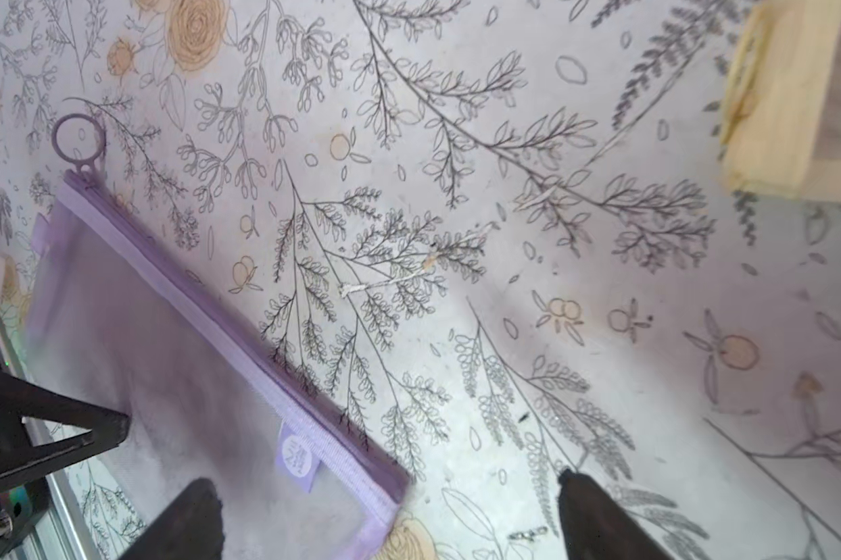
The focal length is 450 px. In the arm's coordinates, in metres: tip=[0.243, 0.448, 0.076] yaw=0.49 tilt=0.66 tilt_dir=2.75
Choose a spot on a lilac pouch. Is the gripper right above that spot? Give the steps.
Lilac pouch: at (135, 345)
Where the gripper would land: (471, 419)
Gap right in the picture ≈ -0.175 m
Gap up in the picture ≈ 0.010 m
Picture right, in the arm's axes = (cos(yaw), sin(yaw)) = (cos(0.49), sin(0.49)) = (0.882, 0.471)
Picture up, in the arm's axes = (-sin(yaw), cos(yaw)) = (-0.471, 0.882)
Move = gap right × picture right + gap up × picture up = -0.175 × (0.882, 0.471) + 0.010 × (-0.471, 0.882) = (-0.159, -0.074) m
Target = tip + move = (0.243, 0.448) + (-0.159, -0.074) = (0.084, 0.374) m
Length of the move = √((-0.159)² + (-0.074)²) = 0.175 m
Lined up (within 0.02 m)? 0.175 ≥ 0.02, so no
